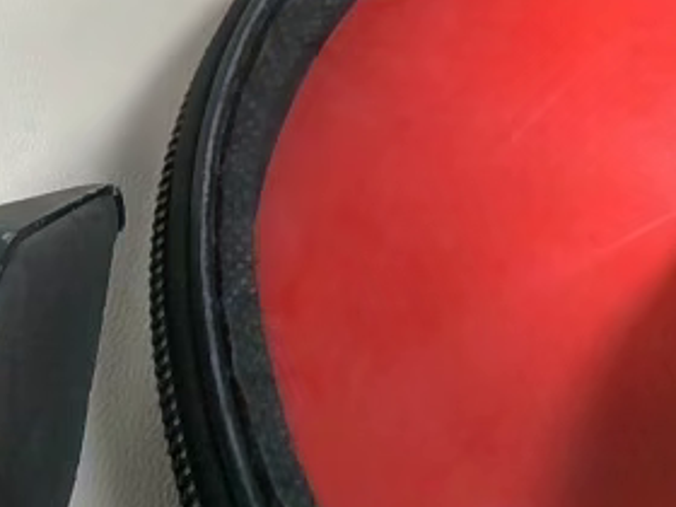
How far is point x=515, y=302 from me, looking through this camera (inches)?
4.0
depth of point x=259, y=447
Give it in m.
0.083
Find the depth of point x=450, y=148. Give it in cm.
10.7
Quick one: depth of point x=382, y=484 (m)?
0.092
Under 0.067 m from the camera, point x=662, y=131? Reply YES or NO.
NO
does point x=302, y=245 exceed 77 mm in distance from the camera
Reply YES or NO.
YES
